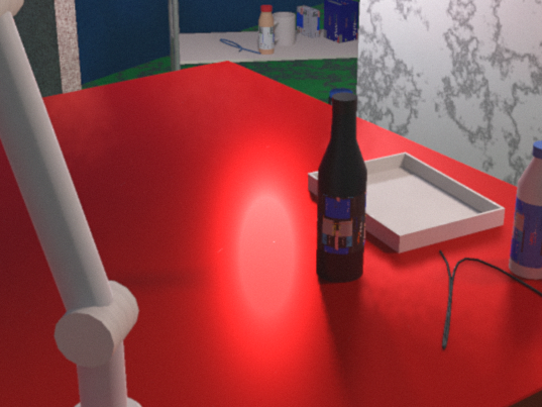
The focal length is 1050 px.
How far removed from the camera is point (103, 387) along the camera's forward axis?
3.117 ft

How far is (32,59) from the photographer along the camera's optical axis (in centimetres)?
270.7

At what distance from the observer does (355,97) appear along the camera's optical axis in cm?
121.8

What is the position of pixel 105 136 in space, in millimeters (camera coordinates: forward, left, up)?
(1743, 274, 110)

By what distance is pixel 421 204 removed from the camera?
1492 mm

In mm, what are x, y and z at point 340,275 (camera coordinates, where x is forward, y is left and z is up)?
(1286, -86, -88)

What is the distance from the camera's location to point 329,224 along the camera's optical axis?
1.262m

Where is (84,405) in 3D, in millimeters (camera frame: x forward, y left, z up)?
(966, 172, -186)

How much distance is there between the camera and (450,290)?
1265 mm

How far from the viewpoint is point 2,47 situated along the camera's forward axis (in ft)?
2.751

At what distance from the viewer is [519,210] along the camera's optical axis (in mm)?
1278

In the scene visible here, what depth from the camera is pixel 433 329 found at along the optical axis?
1.190 m

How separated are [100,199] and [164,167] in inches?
5.71

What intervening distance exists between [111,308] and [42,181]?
0.131m
